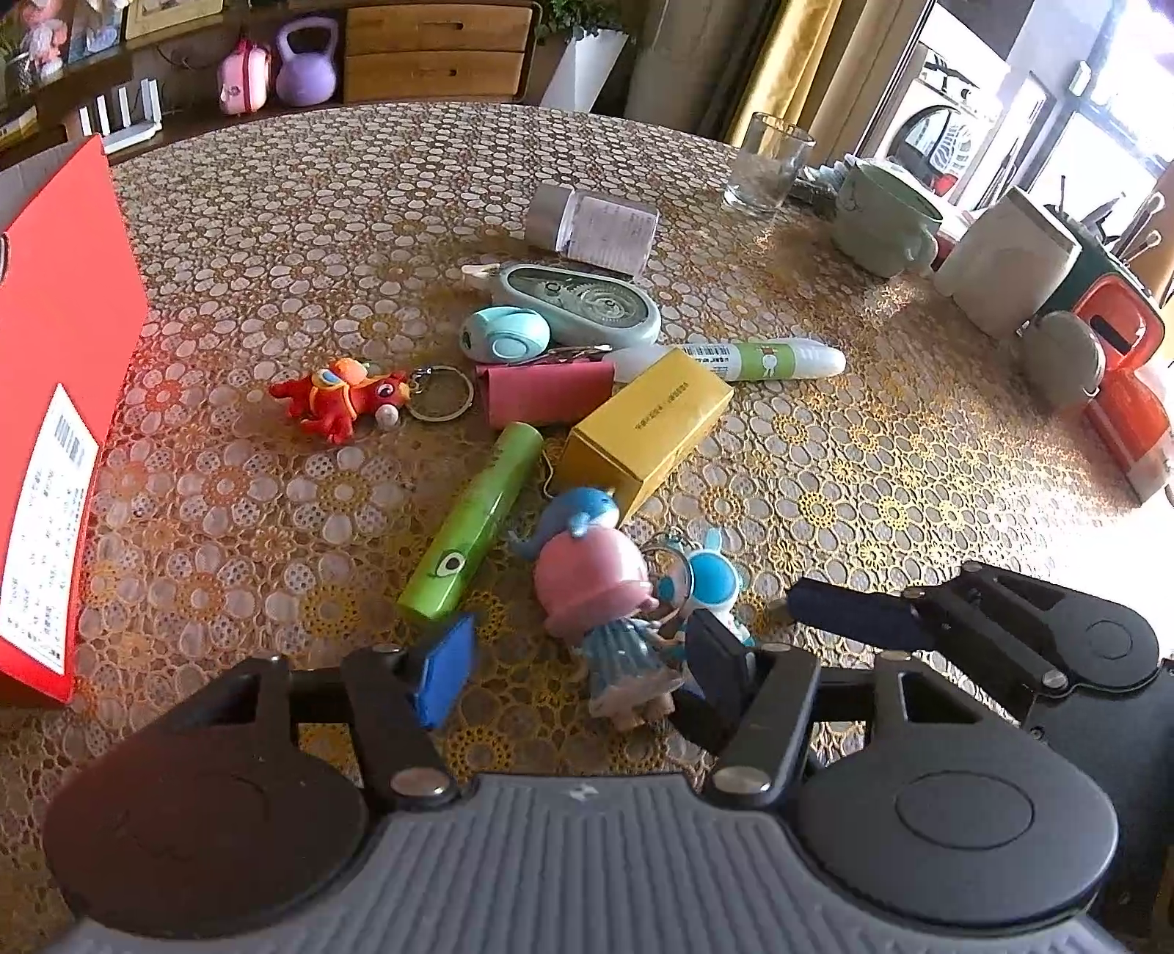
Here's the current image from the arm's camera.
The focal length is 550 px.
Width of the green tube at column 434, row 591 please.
0.017 m
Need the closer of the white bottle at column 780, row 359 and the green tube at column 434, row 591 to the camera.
I'd say the green tube.
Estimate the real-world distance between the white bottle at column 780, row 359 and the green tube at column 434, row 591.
About 0.196 m.
